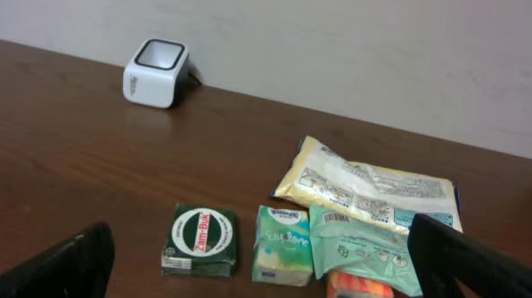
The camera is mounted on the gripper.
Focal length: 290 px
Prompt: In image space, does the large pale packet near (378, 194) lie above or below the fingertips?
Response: above

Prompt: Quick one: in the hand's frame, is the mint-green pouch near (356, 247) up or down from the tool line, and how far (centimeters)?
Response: down: 11 centimeters

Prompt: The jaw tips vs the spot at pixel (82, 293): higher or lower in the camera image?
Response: higher

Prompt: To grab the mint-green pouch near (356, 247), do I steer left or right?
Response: right

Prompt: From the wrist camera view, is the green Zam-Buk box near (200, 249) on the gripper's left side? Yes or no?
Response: yes

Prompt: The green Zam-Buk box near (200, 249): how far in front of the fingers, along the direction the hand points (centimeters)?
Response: about 11 centimeters

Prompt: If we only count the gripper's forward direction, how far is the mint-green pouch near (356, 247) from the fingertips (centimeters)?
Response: about 11 centimeters

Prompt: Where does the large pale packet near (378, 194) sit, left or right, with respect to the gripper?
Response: right

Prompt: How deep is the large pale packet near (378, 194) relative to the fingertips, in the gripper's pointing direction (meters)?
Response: about 0.22 meters

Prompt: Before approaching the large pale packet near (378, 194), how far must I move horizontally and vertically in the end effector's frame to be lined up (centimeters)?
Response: right: 15 centimeters; down: 13 centimeters

